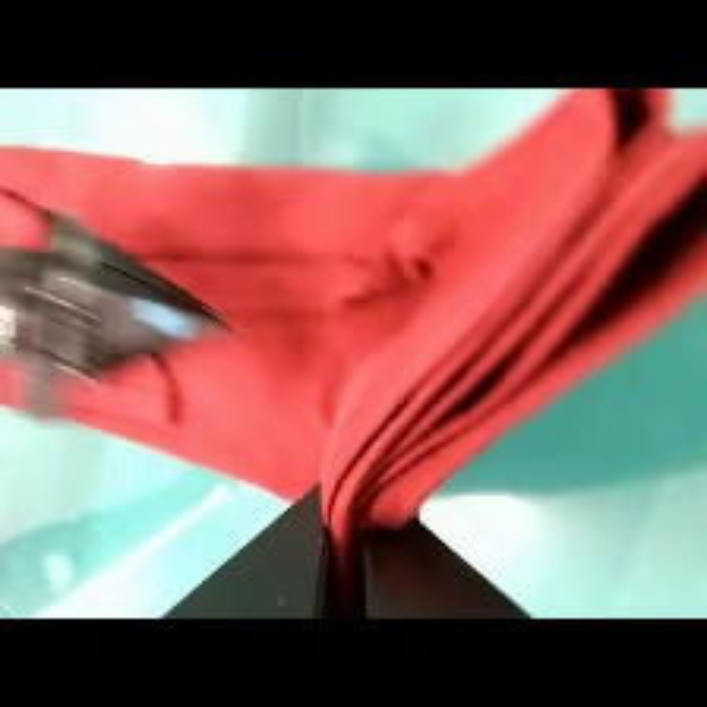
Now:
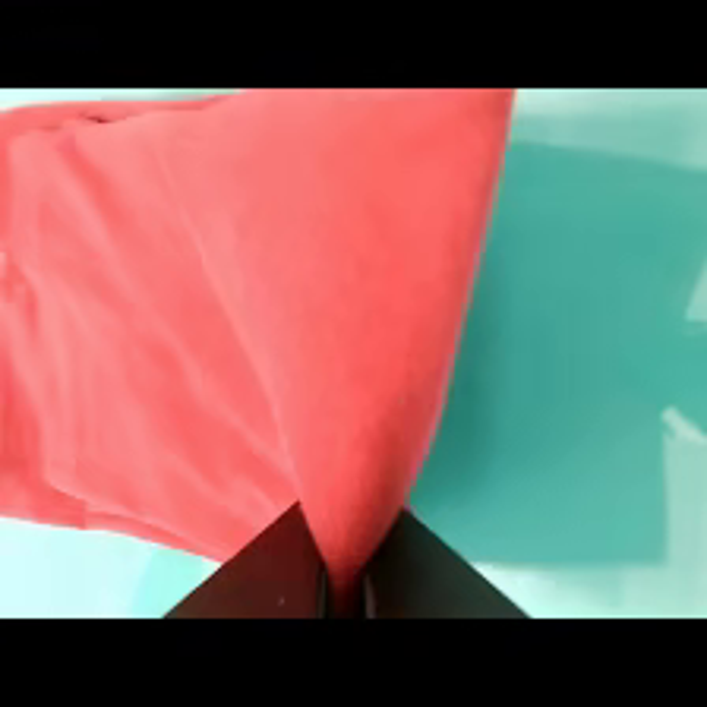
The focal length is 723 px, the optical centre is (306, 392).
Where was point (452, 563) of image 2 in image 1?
on the gripper
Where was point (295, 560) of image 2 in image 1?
on the gripper
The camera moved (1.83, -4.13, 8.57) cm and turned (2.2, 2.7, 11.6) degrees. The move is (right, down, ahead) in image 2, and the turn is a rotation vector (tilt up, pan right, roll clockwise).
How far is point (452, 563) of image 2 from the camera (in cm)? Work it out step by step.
In image 1: it moves with the camera, so can't triangulate
Depth by eye ≈ 11.9 cm
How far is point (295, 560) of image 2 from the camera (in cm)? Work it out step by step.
In image 1: it moves with the camera, so can't triangulate
Depth by eye ≈ 12.2 cm
